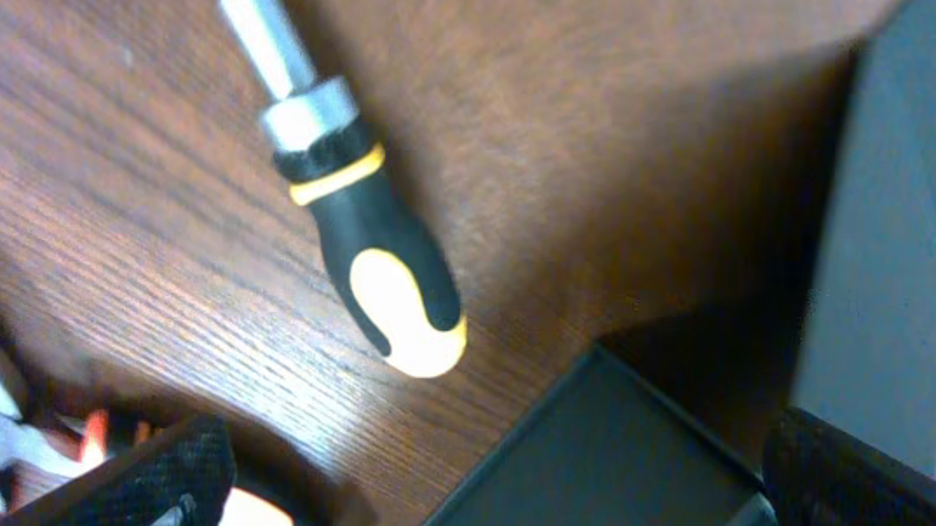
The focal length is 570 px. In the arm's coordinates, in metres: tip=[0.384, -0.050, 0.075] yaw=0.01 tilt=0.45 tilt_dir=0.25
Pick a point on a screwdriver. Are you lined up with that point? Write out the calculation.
Screwdriver: pixel (382, 255)
Where the gripper would land: (403, 303)
Error right in the picture ≈ -0.005 m
Error up in the picture ≈ 0.014 m
Picture right, in the arm's axes = (cos(yaw), sin(yaw)) = (cos(0.01), sin(0.01)) = (1.000, 0.010)
Picture up, in the arm's axes = (-sin(yaw), cos(yaw)) = (-0.010, 1.000)
Move = error right × picture right + error up × picture up = -0.005 × (1.000, 0.010) + 0.014 × (-0.010, 1.000) = (-0.005, 0.014) m
Goal = tip + move = (0.384, -0.050) + (-0.005, 0.014) = (0.379, -0.036) m
Distance to move = √((-0.005)² + 0.014²) = 0.015 m
Lined up (within 0.02 m)? 0.015 < 0.02, so yes
